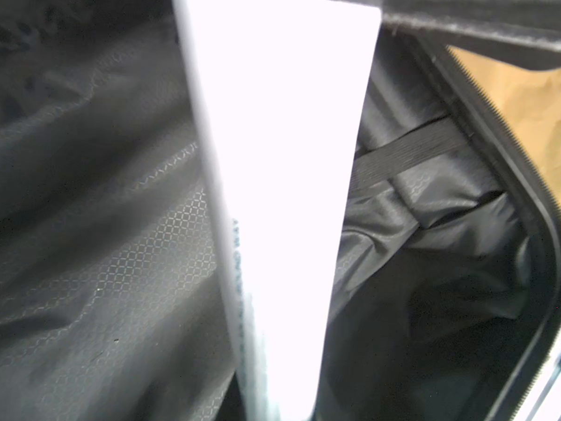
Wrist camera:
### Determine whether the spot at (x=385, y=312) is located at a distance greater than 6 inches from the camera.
yes

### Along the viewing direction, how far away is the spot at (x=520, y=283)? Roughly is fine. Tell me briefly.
9 inches.

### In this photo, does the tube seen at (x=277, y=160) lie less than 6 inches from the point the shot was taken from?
yes

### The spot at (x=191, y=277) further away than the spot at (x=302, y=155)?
yes

